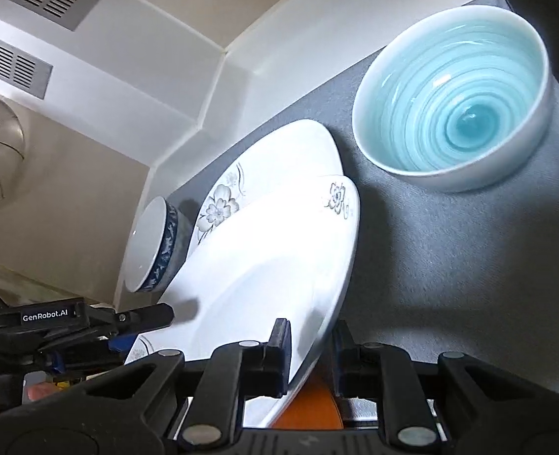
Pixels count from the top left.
1. How far back from the lens is the surface at (486,356)?
Options: 36.7 centimetres | 23.1 centimetres | 14.6 centimetres
14.6 centimetres
2. For my depth test, please say which of the surface at (6,204) and the surface at (95,184) is the farther object.
Options: the surface at (6,204) | the surface at (95,184)
the surface at (95,184)
3. What is the true 3D distance from the surface at (399,185) to the surface at (6,204)?
Options: 28.2 centimetres | 46.2 centimetres
46.2 centimetres
4. What distance is the surface at (399,185) from the camera at?
Options: 12.7 centimetres | 22.7 centimetres
22.7 centimetres
5. Determine whether the surface at (115,285) or the surface at (321,15) is closer to the camera.
Options: the surface at (321,15) | the surface at (115,285)
the surface at (321,15)
